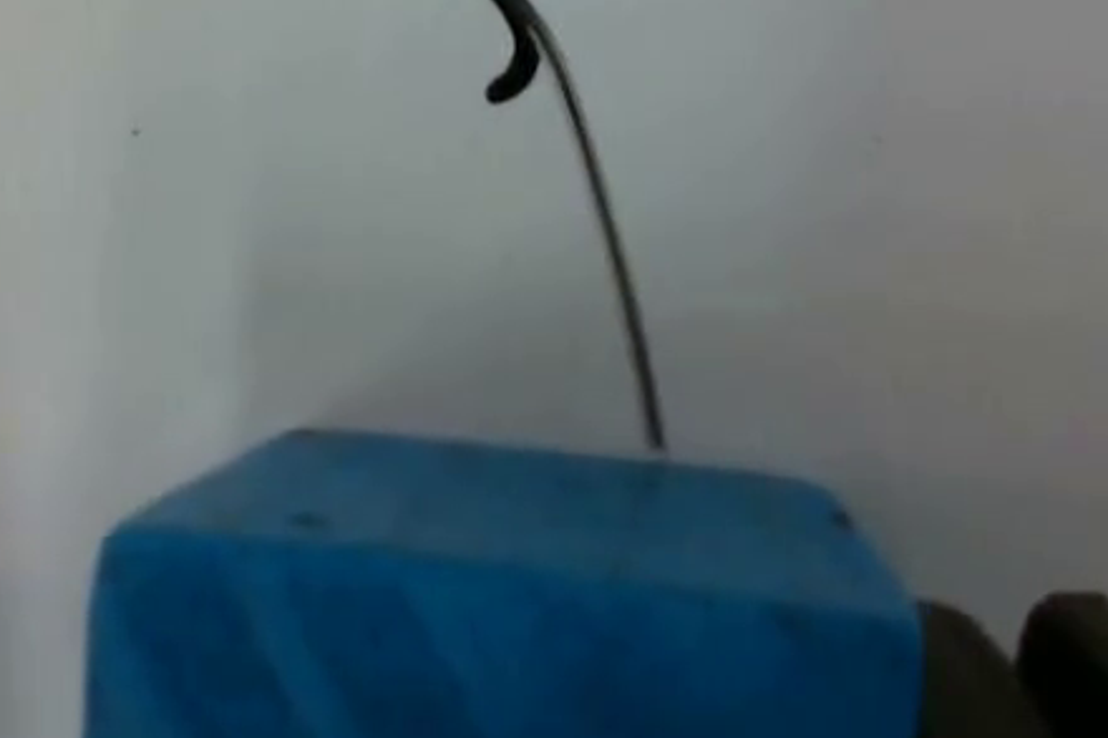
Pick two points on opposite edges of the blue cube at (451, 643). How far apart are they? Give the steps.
Real size ≈ 5.2 cm
Edges: (89, 643), (920, 643)
Size in pixels = 920 − 89 = 831 px
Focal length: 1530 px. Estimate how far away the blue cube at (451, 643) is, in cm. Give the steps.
Distance from the camera = focal length × real size ÷ size in pixels = 1530 × 5.2 ÷ 831 = 9.6 cm
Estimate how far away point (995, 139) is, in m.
0.138
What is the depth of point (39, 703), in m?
0.158
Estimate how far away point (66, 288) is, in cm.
15.5
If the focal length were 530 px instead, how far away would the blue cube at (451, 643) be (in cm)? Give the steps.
Distance from the camera = focal length × real size ÷ size in pixels = 530 × 5.2 ÷ 831 = 3.3 cm
